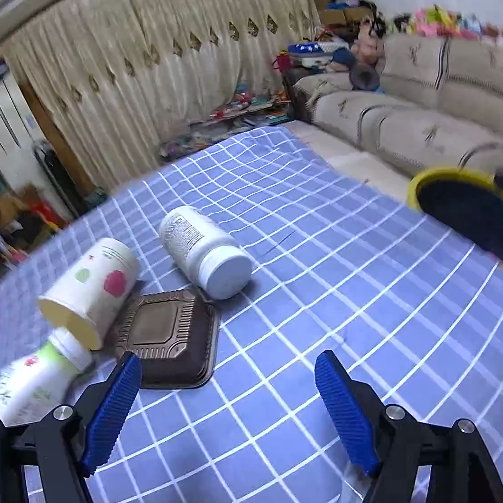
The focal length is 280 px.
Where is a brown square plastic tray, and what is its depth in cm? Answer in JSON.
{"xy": [172, 341], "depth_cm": 16.6}
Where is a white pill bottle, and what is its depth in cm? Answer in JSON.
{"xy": [204, 253], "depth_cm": 19.8}
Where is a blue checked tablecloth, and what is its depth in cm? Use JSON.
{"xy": [317, 269], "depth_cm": 20.4}
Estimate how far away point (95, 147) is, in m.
2.274
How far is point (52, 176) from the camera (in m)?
1.813
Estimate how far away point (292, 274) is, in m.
0.208
